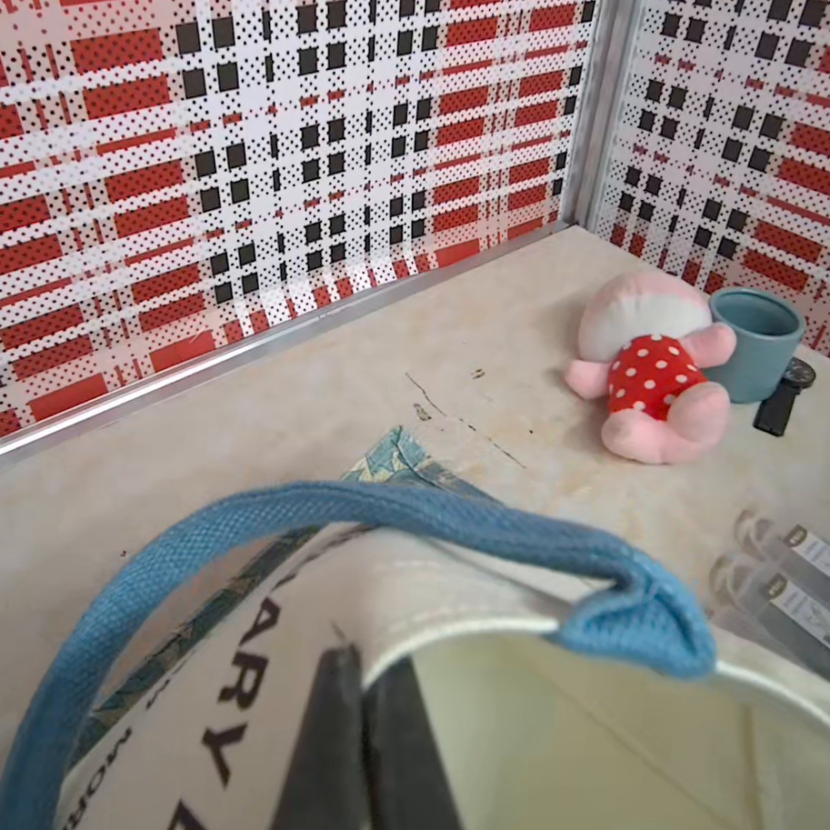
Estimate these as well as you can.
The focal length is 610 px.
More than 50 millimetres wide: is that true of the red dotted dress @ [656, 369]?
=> Yes.
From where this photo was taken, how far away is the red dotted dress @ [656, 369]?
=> ~49.6 centimetres.
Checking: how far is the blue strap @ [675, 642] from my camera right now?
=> ~10.2 centimetres.
